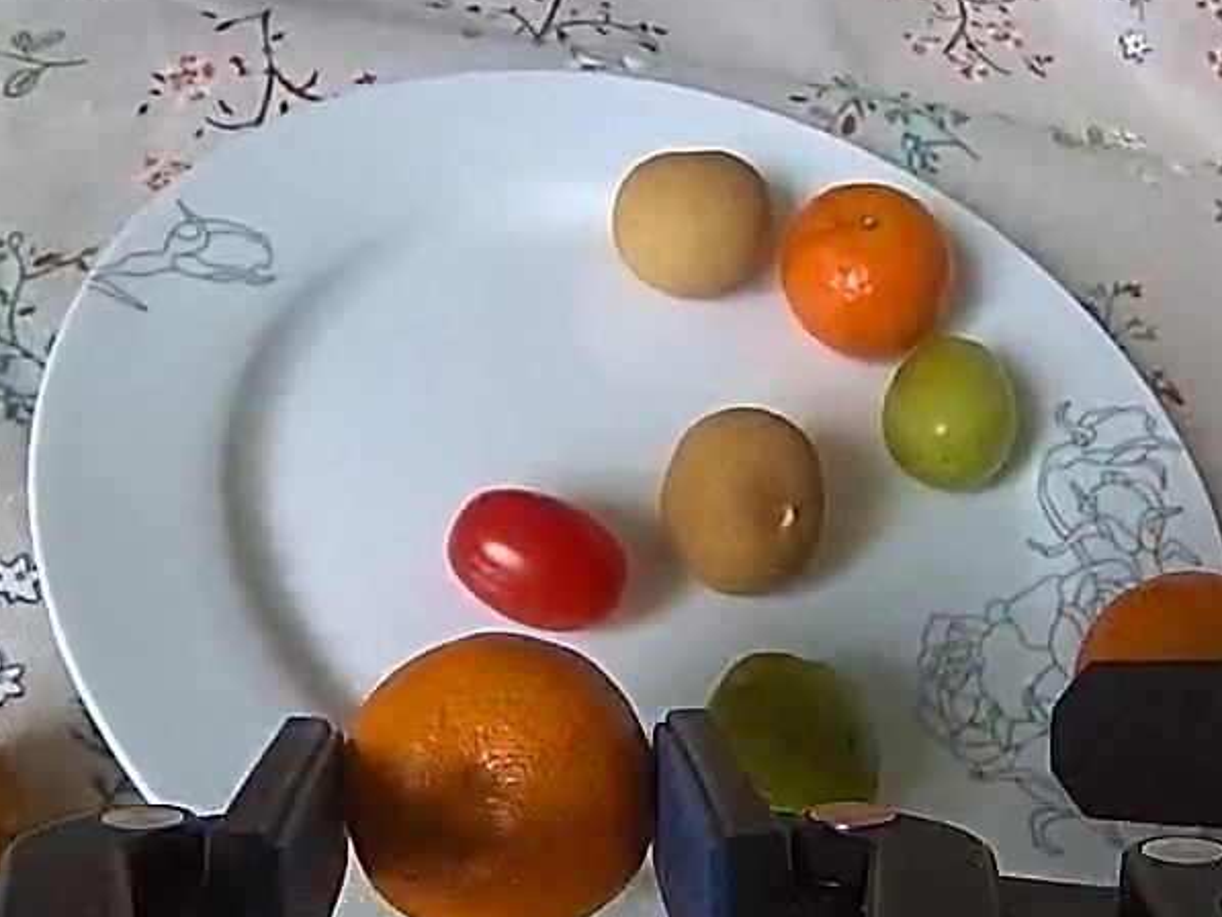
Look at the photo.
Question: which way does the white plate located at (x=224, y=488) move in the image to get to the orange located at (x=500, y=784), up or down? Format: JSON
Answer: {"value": "down"}

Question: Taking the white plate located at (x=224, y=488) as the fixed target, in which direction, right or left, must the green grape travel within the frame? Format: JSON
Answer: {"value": "left"}

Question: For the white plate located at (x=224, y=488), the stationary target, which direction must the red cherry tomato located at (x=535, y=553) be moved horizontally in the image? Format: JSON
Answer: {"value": "left"}

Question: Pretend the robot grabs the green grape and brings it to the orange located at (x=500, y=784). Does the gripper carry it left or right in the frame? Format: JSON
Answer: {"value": "left"}

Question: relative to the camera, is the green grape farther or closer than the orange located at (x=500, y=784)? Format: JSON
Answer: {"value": "farther"}

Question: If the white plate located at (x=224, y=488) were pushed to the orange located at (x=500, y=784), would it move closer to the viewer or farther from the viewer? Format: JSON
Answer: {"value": "closer"}

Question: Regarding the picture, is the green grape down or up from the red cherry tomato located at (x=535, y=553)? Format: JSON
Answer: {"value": "up"}

